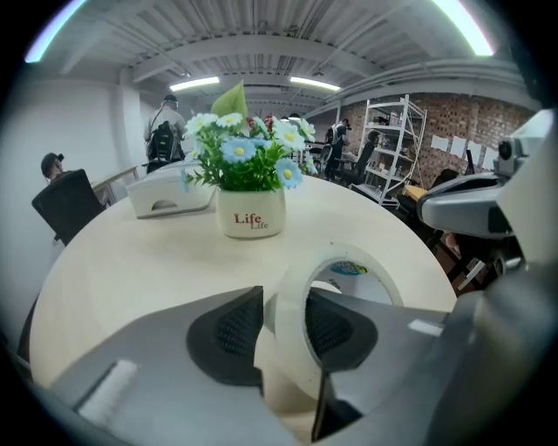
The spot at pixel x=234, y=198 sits 17.0 centimeters from the camera.
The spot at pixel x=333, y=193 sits 41.2 centimeters from the camera.
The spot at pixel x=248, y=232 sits 19.5 centimeters from the camera.
